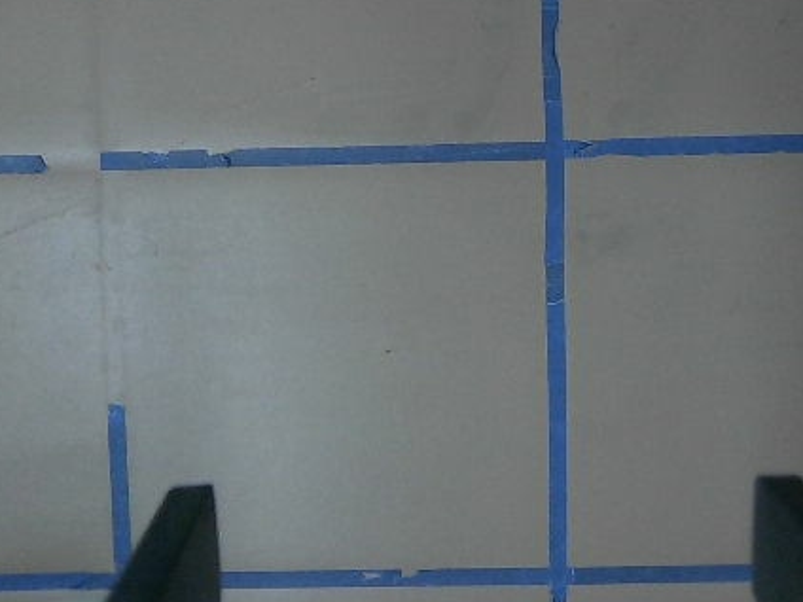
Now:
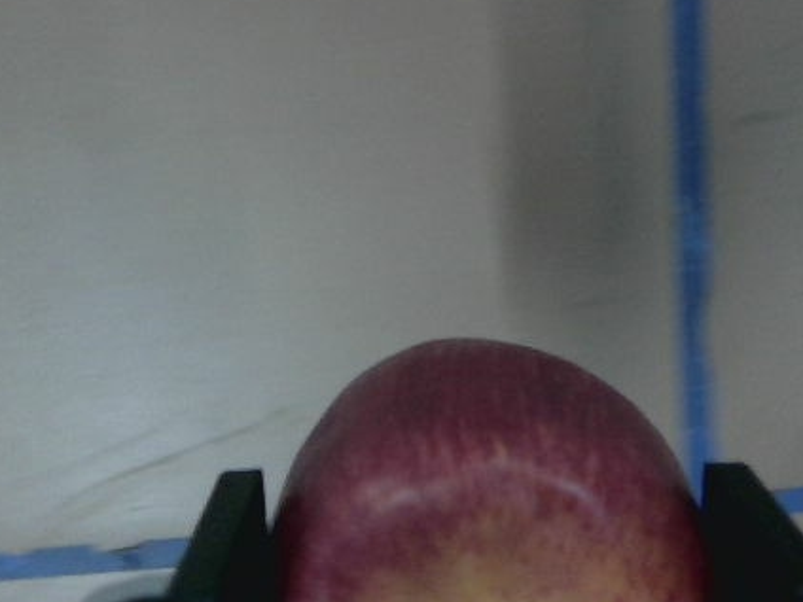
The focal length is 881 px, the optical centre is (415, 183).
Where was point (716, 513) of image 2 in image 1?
on the gripper
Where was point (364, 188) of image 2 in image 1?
out of view
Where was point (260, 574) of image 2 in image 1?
on the gripper
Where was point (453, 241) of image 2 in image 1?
out of view
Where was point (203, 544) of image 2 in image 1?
on the gripper
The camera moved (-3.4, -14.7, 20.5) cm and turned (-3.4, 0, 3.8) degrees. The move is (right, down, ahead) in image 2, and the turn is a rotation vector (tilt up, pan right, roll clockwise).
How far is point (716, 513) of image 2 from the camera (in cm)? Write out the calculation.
Same point in image 1: it moves with the camera, so can't triangulate
Depth by eye ≈ 13.9 cm
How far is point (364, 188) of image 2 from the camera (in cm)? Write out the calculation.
Same point in image 1: out of view, so can't triangulate
Depth by eye ≈ 26.4 cm
